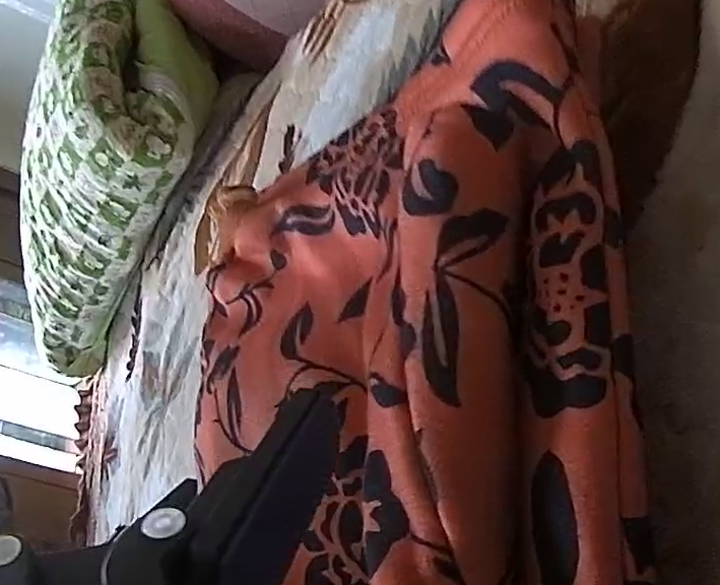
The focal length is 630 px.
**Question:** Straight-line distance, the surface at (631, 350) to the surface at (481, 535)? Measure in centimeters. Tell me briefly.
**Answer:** The distance is about 5.1 cm.

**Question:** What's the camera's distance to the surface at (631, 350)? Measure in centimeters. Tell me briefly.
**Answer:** 12.4 cm from the camera.

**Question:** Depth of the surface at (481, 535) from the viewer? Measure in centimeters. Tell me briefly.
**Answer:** About 12.3 cm.

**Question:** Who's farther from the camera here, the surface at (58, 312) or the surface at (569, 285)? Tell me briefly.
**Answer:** I think the surface at (58, 312).

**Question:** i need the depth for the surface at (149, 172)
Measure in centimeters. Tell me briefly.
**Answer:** It's about 57.4 cm away.

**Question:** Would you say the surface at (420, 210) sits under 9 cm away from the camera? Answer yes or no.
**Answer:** no

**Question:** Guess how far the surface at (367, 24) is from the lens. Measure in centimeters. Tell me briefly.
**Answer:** Its depth is about 37.3 cm.

